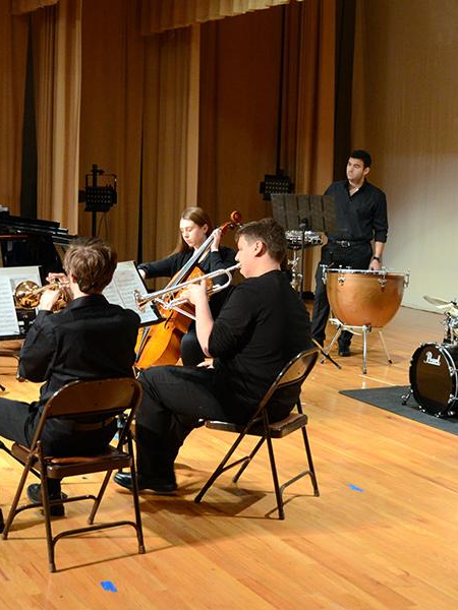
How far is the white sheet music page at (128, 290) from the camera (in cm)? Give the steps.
Endpoints: (117, 262), (147, 325)
True size ≈ 37.0 cm
Size in pixels = √((147 - 117)² + (325 - 262)²) = 70 px
Focal length ≈ 960 px
Depth = focal length · true size / size in pixels = 960 · 37.0 / 70 = 507.4 cm
